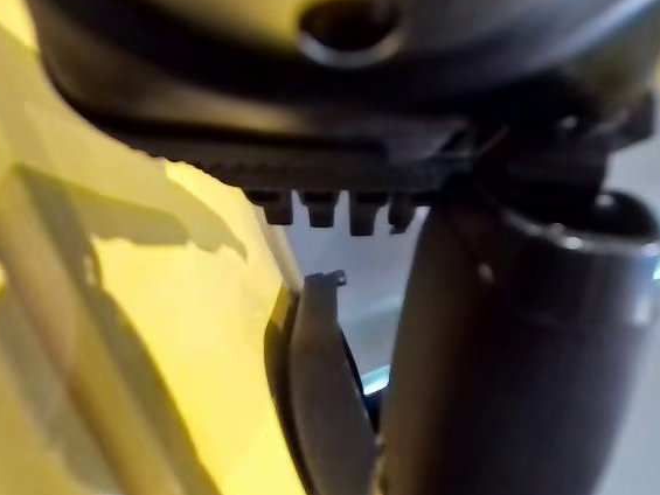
point <395, 188> distance from lens: 76 mm.
depth at point <410, 432>: 67 mm.
point <577, 171> range from camera: 54 mm.
point <181, 195> or point <408, 371> farther away: Point <181, 195>.
point <82, 216> observed depth: 100 mm.
range to point <120, 206>: 119 mm.
